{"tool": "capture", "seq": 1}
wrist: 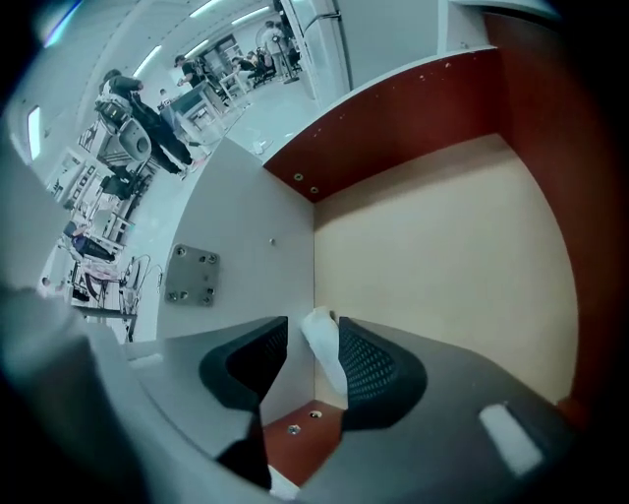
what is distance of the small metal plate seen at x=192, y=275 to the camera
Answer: approx. 8.3 cm
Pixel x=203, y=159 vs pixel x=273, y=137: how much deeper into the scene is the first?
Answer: approx. 28.6 cm
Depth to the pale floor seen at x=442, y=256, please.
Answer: approx. 10.7 cm
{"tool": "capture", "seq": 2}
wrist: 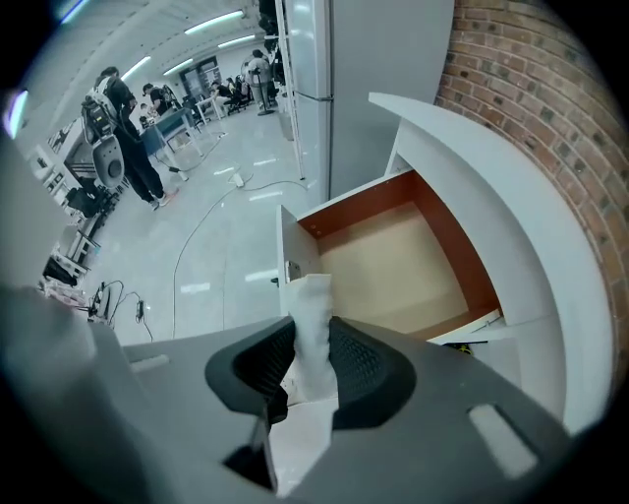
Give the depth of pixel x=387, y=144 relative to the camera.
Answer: approx. 57.2 cm
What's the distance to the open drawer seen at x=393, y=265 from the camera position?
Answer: approx. 29.8 cm
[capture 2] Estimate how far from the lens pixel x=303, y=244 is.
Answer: approx. 32.6 cm
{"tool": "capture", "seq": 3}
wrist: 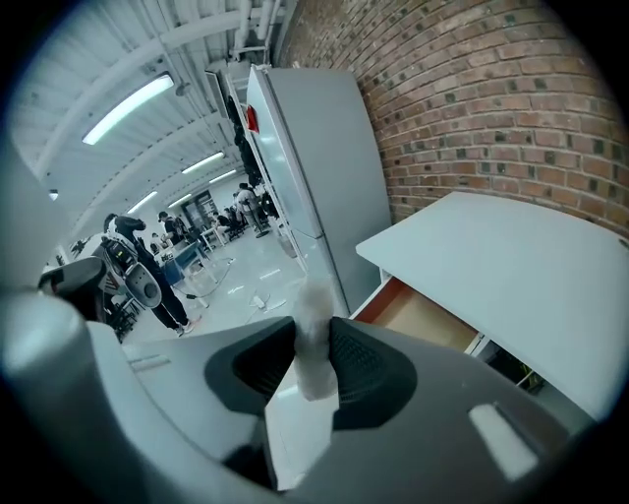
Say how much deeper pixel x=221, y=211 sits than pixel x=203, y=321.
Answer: approx. 235.0 cm
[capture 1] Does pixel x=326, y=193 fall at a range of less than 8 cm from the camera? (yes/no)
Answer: no
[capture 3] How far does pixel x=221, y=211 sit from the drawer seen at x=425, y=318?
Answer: approx. 471.6 cm
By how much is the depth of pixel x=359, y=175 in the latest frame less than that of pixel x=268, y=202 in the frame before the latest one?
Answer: 37.4 cm
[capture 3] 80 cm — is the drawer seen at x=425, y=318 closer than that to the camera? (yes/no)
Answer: yes
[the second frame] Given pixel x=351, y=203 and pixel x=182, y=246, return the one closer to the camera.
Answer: pixel x=351, y=203
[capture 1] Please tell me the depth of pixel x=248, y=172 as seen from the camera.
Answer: approx. 14.6 cm
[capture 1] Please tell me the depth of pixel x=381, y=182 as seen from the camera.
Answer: approx. 16.4 cm
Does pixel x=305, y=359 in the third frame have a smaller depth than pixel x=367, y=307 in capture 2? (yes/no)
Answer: yes
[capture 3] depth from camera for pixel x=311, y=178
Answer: approx. 62.5 cm
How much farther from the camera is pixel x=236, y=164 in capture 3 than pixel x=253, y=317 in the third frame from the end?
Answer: 371.1 cm
